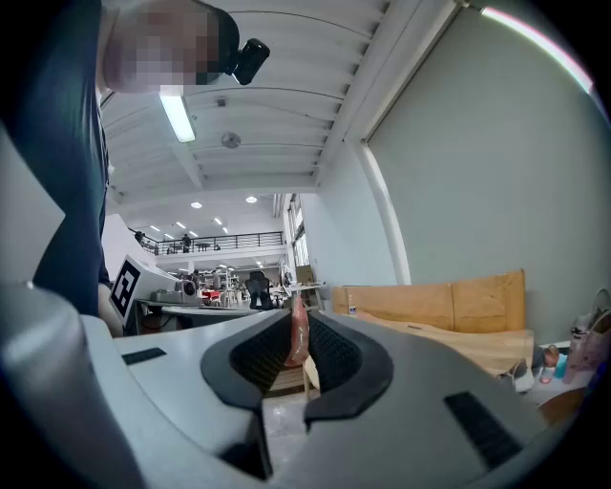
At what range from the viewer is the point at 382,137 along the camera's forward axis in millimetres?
1226

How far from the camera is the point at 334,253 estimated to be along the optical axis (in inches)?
88.09

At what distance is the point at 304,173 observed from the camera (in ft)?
8.472

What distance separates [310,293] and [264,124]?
9.763 feet

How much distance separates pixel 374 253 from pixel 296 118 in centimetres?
184.3

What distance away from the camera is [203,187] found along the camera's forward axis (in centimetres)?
208.9

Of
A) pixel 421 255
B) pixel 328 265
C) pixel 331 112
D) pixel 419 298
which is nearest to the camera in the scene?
pixel 419 298

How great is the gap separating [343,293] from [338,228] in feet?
3.056

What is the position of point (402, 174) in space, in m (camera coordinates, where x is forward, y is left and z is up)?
(1.092, -0.888, 0.609)

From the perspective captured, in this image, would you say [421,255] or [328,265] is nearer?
[421,255]

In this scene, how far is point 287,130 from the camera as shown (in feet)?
5.369

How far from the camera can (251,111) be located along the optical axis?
1267 mm

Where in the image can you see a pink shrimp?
[298, 343]

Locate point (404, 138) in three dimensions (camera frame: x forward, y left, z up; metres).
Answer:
(0.979, -0.897, 0.921)

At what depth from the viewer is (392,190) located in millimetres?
1236

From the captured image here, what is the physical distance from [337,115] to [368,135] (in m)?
0.486

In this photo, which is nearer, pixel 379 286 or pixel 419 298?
pixel 419 298

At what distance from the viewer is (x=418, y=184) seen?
0.954m
